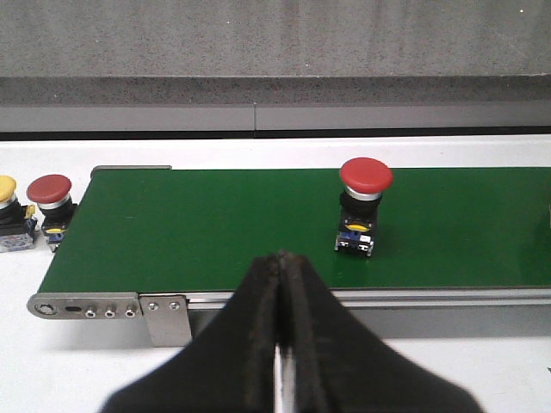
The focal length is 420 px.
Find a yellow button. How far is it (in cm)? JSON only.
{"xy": [9, 184], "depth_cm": 39.8}
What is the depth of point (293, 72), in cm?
53.7
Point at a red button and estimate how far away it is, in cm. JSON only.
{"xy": [366, 175], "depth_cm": 31.7}
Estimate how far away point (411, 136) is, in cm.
62.1
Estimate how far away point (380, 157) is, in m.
0.57
